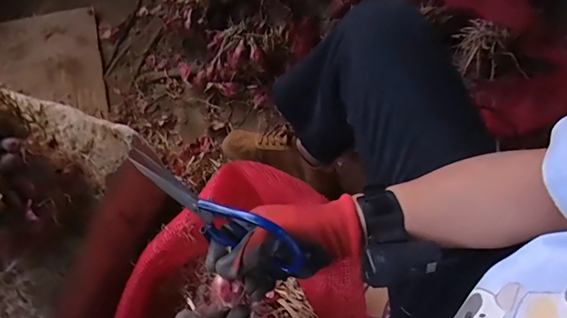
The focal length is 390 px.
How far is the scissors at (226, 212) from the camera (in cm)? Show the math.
Opposite edges: (127, 158), (302, 252)
Actual size parallel to the image plane ≈ 20.1 cm
Size in pixels = √((302 - 127)² + (252 - 158)²) = 199 px
Distance = focal length · actual size / size in pixels = 390 · 20.1 / 199 = 39.4 cm
